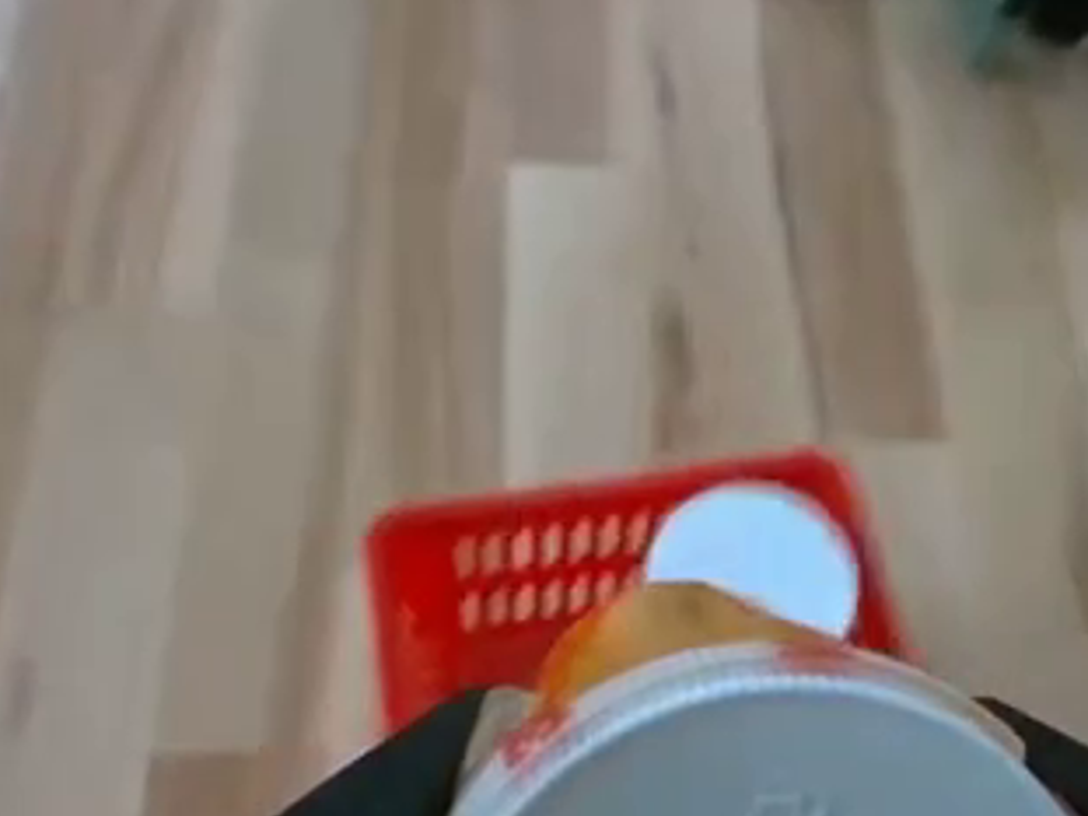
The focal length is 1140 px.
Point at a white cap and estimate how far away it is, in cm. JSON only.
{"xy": [753, 544], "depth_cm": 24.3}
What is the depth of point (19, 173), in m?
0.35
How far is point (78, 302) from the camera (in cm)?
33.4
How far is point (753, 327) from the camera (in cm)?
35.3
